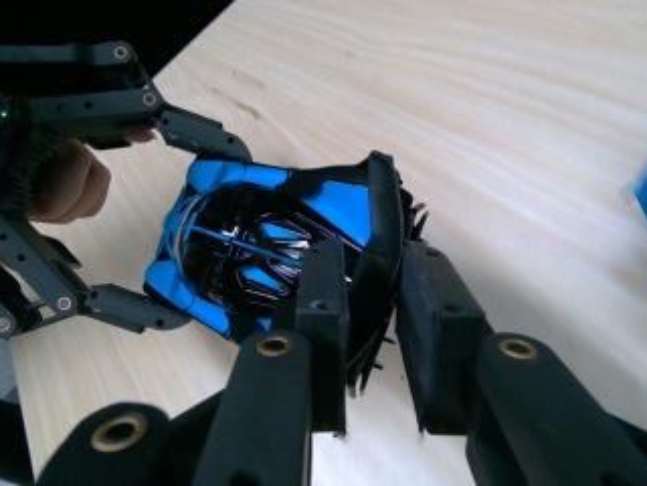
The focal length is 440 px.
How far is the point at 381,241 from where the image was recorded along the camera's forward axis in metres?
0.096

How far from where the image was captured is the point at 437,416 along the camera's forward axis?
76mm

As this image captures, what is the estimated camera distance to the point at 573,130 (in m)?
0.221

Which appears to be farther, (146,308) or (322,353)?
(146,308)

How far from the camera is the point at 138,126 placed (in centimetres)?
18.5

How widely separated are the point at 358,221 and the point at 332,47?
10.80 inches

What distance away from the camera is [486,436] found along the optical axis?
0.064m

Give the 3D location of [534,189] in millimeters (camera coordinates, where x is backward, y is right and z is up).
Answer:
(-214, 103, 26)

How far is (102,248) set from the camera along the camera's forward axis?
353 mm

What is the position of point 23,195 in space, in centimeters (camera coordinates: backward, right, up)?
(-17.5, -12.0, 1.9)

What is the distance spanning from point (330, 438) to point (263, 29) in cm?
37.7

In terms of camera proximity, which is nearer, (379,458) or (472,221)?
(379,458)

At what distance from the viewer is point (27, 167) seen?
175 millimetres

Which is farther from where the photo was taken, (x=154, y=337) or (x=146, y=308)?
(x=154, y=337)

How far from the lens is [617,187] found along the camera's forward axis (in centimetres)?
19.6

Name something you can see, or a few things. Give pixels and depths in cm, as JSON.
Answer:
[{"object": "car", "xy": [243, 244], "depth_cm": 16.0}]

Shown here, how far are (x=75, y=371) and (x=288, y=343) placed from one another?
0.283 metres
